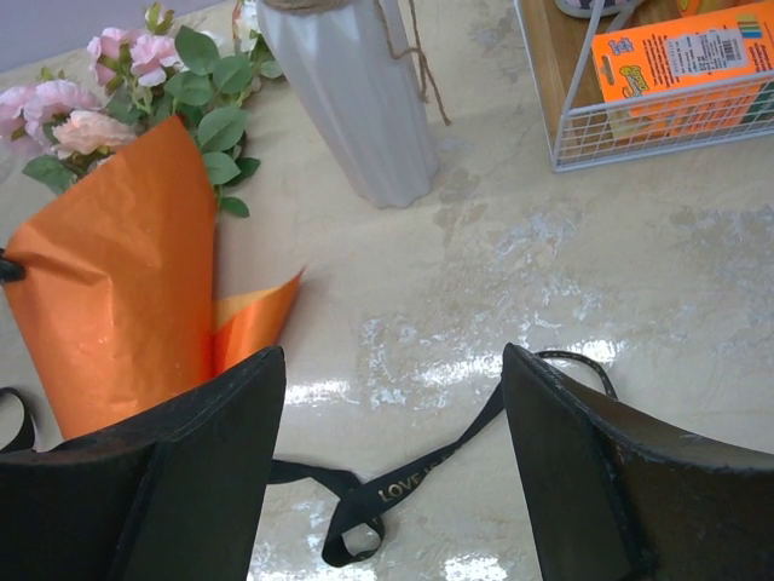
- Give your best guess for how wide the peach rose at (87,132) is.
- Roughly 0.036 m
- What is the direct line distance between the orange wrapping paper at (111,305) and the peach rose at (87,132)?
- Roughly 0.209 m
